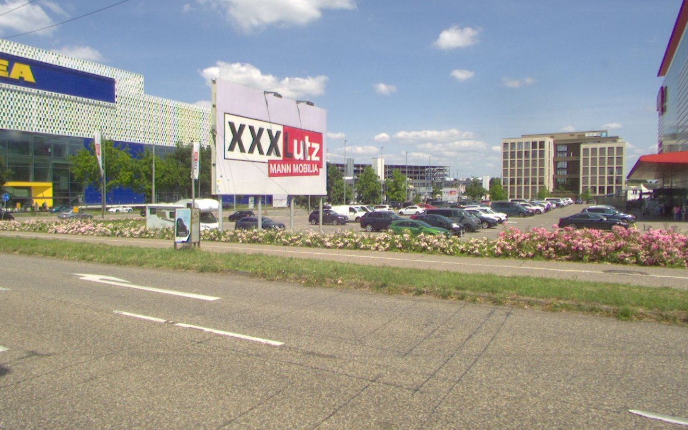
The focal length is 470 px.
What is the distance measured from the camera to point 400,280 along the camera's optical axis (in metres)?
8.63

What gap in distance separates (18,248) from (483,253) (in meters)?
14.3

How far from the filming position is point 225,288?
8591 mm

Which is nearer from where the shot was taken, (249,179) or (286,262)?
(286,262)

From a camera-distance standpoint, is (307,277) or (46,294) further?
(307,277)

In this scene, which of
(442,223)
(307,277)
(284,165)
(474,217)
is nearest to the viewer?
(307,277)

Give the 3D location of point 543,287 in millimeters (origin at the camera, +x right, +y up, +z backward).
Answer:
(3206, -1113, -7982)

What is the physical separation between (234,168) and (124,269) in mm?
8100

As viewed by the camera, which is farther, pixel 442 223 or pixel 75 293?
pixel 442 223

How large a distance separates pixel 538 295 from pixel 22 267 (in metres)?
11.3

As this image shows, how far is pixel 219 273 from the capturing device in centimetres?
1022

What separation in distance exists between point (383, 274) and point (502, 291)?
86.0 inches

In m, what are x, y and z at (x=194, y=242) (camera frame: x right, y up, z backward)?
(-3.93, -0.70, -12.13)

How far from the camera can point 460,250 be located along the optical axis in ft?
43.0

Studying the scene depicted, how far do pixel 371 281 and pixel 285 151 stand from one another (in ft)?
44.1

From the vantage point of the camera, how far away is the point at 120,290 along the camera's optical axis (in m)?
8.13

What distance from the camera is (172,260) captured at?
11.1 meters

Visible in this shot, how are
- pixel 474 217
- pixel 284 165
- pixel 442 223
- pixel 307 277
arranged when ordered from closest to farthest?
1. pixel 307 277
2. pixel 284 165
3. pixel 442 223
4. pixel 474 217

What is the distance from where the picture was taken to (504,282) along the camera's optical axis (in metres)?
8.35

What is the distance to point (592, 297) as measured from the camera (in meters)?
7.31

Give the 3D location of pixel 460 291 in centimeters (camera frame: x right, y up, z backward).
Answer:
(188, -120, -796)

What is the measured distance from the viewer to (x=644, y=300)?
7.02 m

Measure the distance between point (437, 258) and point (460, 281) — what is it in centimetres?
405
